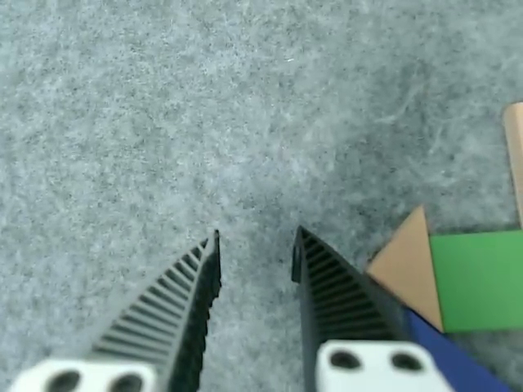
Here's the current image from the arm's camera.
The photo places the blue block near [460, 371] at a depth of 5.2 inches.
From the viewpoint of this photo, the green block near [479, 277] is 5.4 inches away.
